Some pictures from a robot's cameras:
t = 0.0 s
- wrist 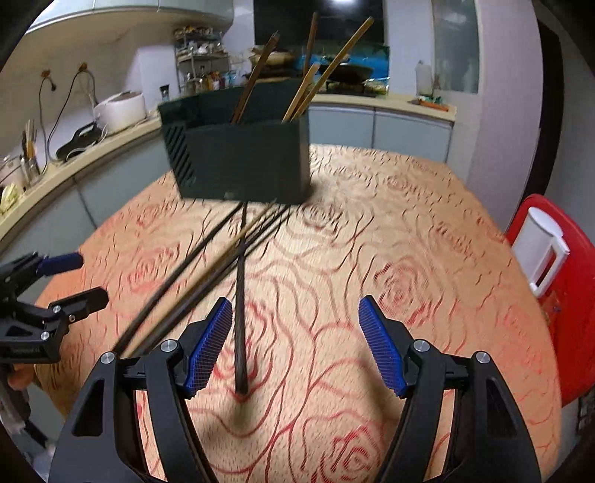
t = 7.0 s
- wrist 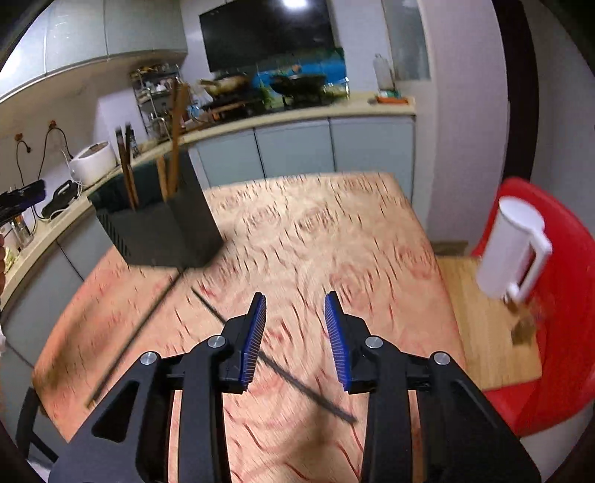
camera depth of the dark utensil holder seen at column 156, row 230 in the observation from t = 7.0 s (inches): 10.9
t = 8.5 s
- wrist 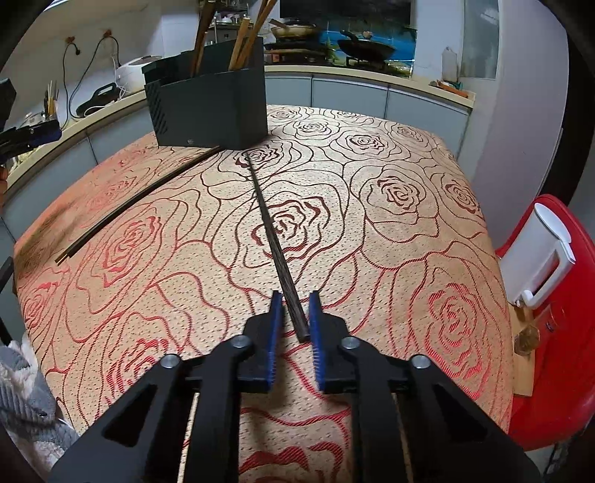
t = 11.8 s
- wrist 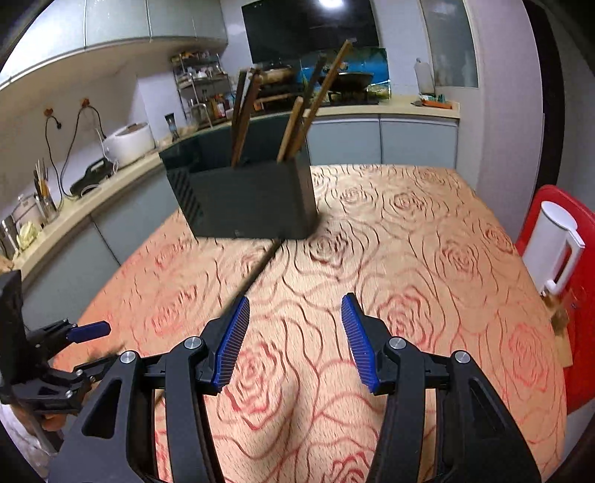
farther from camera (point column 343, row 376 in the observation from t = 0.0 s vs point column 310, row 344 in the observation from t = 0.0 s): point column 310, row 344 in the observation from t = 0.0 s
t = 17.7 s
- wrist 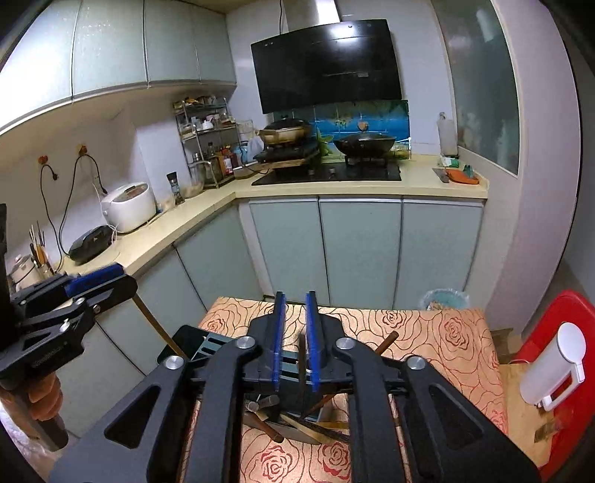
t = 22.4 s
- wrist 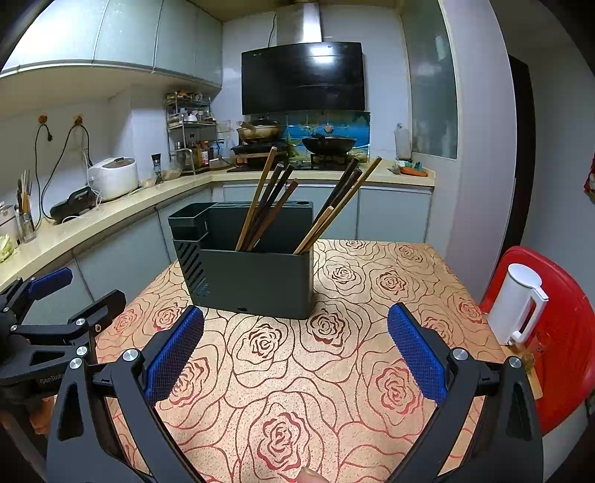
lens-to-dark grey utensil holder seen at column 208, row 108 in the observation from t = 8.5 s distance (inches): 10.0
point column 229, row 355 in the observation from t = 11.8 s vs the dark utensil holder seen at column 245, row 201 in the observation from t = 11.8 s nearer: point column 229, row 355 in the observation from t = 11.8 s
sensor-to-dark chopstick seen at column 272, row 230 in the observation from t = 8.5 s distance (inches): 6.8
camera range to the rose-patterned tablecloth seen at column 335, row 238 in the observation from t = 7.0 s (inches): 12.5
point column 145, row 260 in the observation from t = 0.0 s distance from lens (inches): 9.0
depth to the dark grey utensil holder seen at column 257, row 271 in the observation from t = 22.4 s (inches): 12.1
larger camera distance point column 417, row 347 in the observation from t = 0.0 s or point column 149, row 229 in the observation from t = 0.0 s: point column 149, row 229 in the observation from t = 0.0 s
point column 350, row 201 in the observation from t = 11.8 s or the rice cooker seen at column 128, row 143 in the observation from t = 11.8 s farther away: rice cooker seen at column 128, row 143 in the observation from t = 11.8 s
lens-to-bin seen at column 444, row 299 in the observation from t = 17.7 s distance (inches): 36.6
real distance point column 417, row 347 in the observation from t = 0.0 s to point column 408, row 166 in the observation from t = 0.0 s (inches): 17.3
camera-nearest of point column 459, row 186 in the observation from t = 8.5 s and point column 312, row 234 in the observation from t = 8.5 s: point column 312, row 234 in the observation from t = 8.5 s
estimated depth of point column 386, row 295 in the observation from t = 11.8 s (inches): 8.5
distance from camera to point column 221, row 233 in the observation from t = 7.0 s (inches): 14.9
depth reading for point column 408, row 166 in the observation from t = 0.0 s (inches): 16.3
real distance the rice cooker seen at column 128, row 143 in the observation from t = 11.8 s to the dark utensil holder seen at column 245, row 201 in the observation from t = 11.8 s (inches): 40.4
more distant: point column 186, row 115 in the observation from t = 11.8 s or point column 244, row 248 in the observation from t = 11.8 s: point column 186, row 115 in the observation from t = 11.8 s
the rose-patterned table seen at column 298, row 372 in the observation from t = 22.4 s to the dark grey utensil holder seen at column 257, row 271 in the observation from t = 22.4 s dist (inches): 5.6
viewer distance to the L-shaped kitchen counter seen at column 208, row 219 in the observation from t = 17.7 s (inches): 38.5
